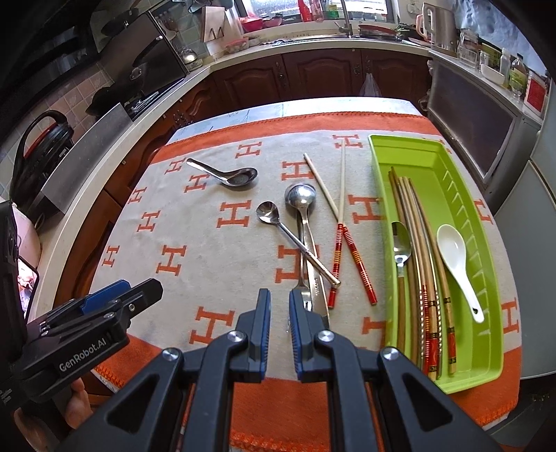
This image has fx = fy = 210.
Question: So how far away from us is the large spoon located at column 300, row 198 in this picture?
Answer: Maybe 257 millimeters.

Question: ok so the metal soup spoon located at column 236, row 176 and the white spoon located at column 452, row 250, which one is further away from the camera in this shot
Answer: Looks like the metal soup spoon.

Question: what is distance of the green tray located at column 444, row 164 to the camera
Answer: 213 millimeters or so.

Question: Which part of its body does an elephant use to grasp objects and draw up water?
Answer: Its trunk.

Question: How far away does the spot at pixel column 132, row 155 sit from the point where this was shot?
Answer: Approximately 444 millimeters.

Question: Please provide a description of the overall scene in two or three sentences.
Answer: The photograph shows a kitchen in which a table is covered by a cream cloth with an orange border and an orange pattern. Several metal spoons and a pair of chopsticks lie on the cloth, beside a green tray that holds further chopsticks and spoons. Black gripper parts are visible in the foreground, and a curved counter with dark brown cabinets runs behind the table.

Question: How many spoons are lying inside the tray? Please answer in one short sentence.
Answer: There are two spoons inside the tray.

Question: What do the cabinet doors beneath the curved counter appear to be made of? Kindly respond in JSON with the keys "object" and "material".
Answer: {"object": "cabinet doors", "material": "wood"}

